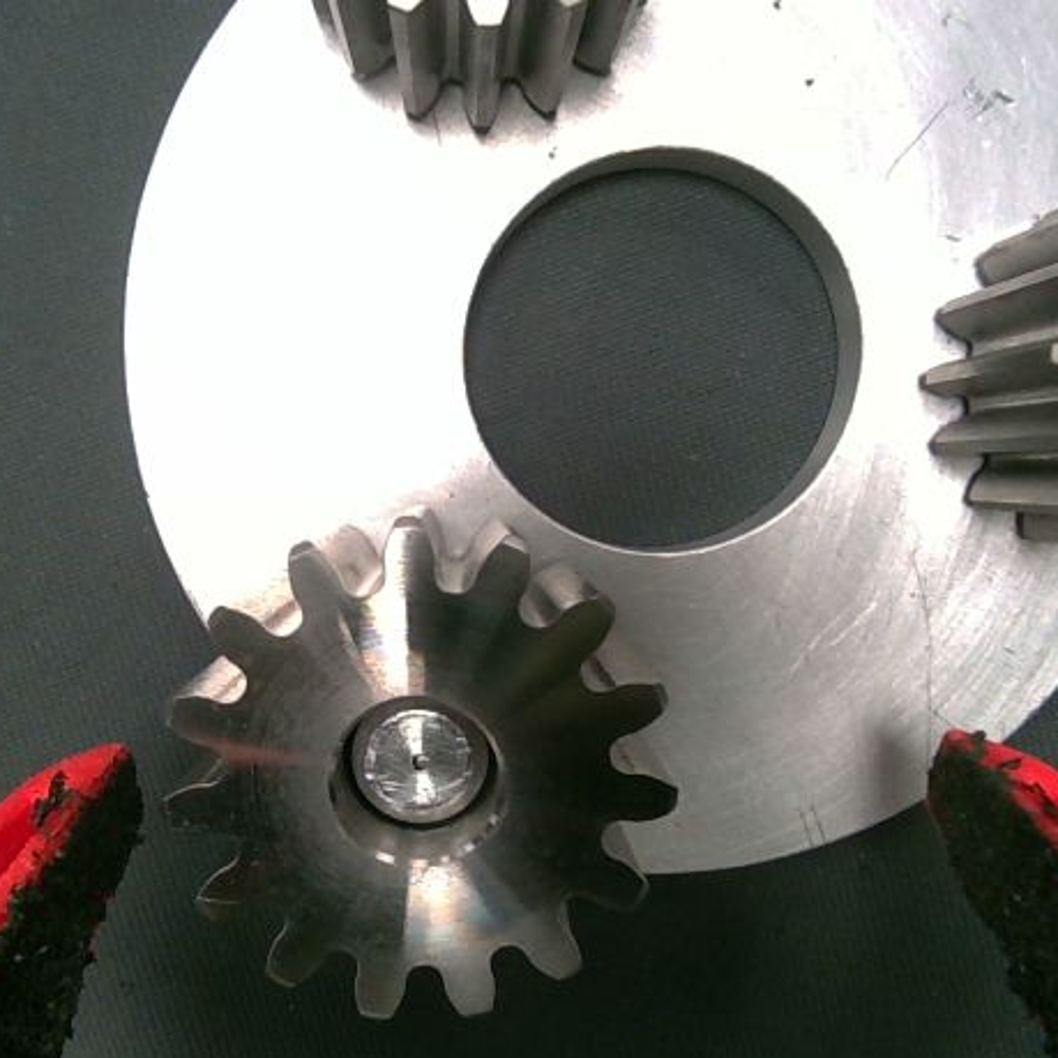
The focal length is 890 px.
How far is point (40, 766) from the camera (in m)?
0.124
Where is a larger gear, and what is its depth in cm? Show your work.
Position in the image: (413, 796)
Edge pixels: (412, 520), (423, 964)
Size in pixels = √((423 − 412)² + (964 − 520)²) = 444 px
True size ≈ 4.5 cm
Distance = focal length × true size / size in pixels = 890 × 4.5 / 444 = 9.0 cm
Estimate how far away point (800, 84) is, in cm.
11.0
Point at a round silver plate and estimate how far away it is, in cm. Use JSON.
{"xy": [291, 346], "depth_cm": 11.3}
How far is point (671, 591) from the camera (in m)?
0.117
